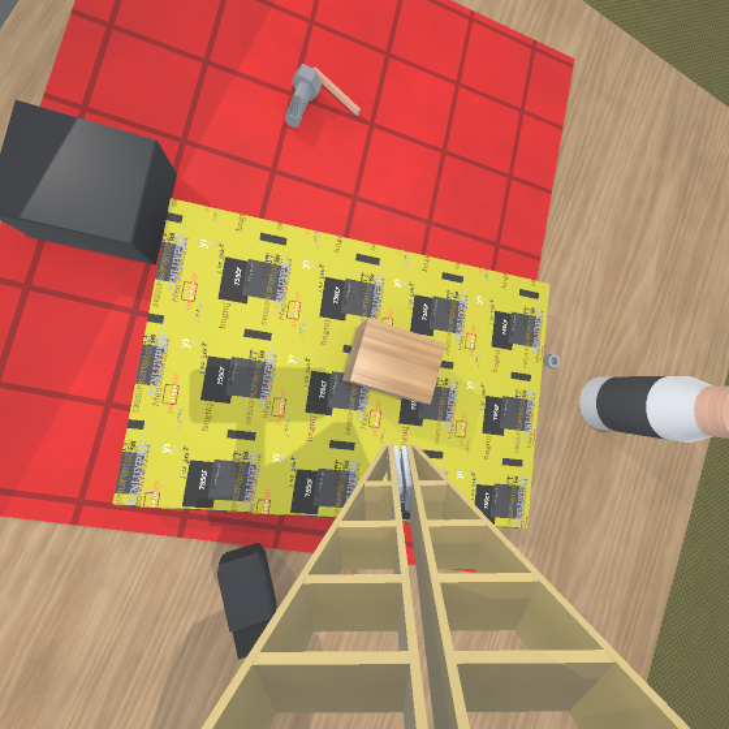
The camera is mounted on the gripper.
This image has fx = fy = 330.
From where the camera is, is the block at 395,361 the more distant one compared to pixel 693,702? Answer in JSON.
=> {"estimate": false}
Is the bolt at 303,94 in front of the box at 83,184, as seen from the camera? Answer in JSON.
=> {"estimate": false}
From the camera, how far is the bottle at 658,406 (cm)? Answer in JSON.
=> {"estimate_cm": 20.4}
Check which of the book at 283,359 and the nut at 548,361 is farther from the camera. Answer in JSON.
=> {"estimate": "nut"}
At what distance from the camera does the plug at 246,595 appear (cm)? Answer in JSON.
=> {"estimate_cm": 18.8}
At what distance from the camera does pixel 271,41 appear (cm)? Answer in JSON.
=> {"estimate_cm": 22.2}
